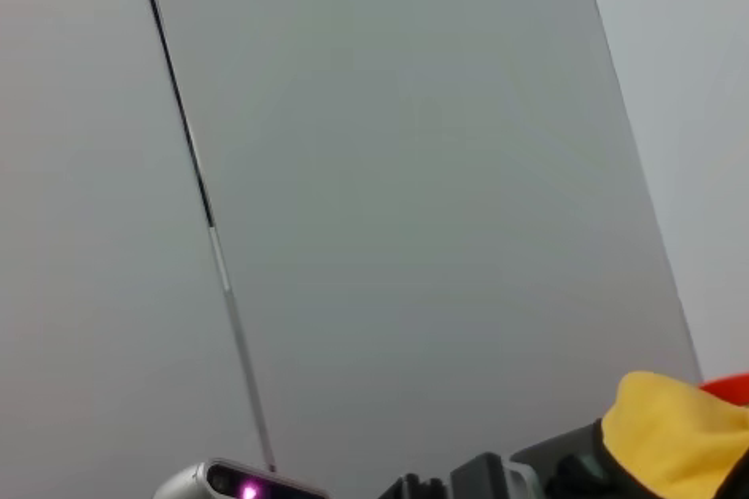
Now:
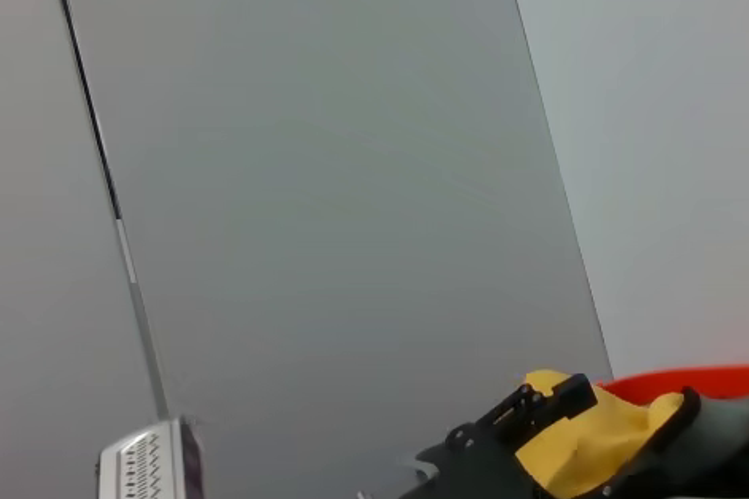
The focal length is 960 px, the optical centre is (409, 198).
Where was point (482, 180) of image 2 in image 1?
[564, 179]
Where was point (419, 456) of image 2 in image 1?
[514, 457]
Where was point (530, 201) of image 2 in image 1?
[613, 199]
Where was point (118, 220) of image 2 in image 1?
[211, 227]
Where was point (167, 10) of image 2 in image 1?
[253, 20]
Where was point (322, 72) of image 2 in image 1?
[402, 76]
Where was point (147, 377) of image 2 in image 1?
[241, 378]
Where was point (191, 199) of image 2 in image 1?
[279, 204]
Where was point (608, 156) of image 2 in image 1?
[693, 152]
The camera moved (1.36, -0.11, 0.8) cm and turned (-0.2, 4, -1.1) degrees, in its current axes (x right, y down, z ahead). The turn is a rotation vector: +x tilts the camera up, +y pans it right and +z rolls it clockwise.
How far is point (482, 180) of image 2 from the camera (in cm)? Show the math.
Match in image 1: (564, 179)
Lens distortion: small
Without the rotation = (564, 179) rotated by (0.2, -4, 1.1) degrees = (496, 178)
Disparity in x = 496 − 482 = 14 px
Pixels from centre = 496 − 409 = 87 px
Depth = (focal length × move right − pixels from centre × move ahead) / disparity = (960 × 1.36 − 87 × 0.8) / 14 = (1305.6 − 69.6) / 14 = 1236 / 14 = 88.3 cm
